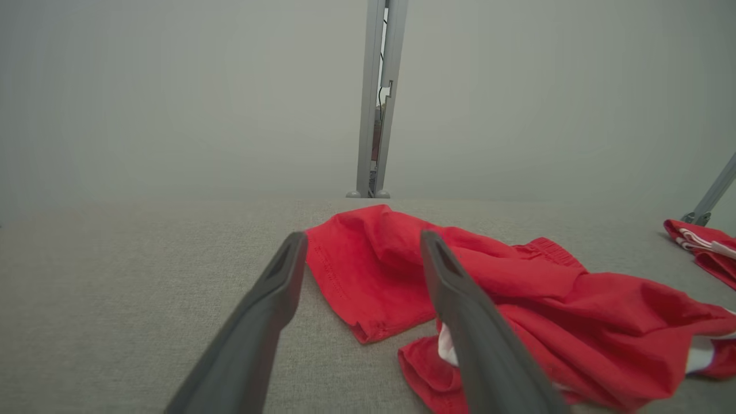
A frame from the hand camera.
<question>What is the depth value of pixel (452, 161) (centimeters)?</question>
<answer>70.4</answer>
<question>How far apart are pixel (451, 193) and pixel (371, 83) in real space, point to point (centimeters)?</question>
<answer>34.6</answer>
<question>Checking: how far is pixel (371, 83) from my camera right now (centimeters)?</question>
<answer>59.1</answer>
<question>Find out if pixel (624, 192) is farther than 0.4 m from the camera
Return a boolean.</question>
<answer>true</answer>
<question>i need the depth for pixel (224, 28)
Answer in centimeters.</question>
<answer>51.0</answer>
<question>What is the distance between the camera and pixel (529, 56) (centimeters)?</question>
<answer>58.4</answer>
